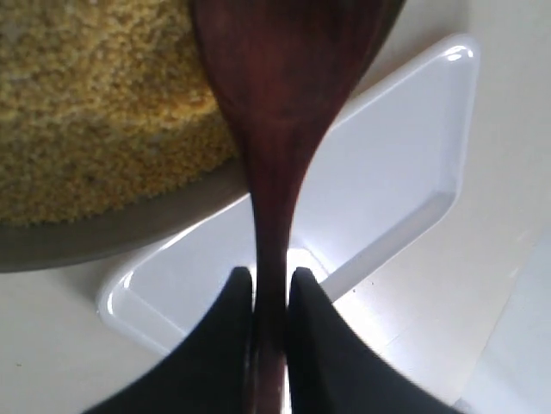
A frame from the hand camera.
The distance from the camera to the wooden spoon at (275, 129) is 9.5 cm.
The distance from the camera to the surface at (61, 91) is 8.9 cm.
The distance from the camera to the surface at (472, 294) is 68.5 cm.
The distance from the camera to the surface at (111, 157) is 10.4 cm.
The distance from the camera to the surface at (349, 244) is 34.0 cm.
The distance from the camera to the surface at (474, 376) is 115.3 cm.
